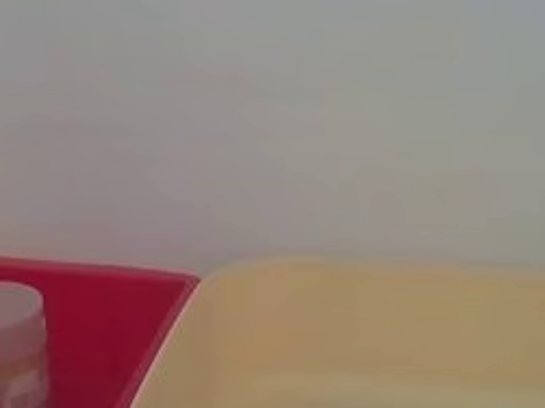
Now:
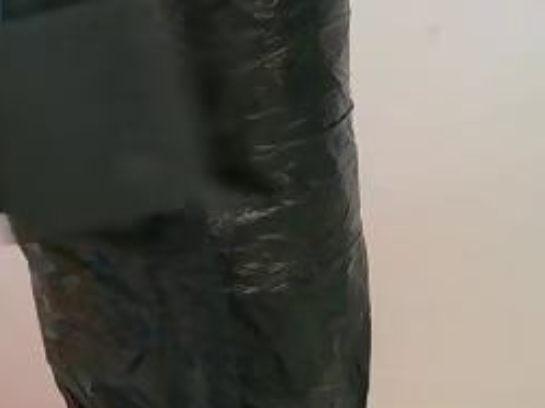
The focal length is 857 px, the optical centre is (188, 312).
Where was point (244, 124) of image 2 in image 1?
moved
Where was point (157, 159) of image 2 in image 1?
moved
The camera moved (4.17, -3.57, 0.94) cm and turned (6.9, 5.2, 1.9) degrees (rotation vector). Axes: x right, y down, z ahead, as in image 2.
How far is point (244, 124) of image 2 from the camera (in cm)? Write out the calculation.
Same point in image 1: it moved, so can't triangulate
Depth ~ 9.9 cm
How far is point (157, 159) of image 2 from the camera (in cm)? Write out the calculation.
Same point in image 1: it moved, so can't triangulate
Depth ~ 9.2 cm
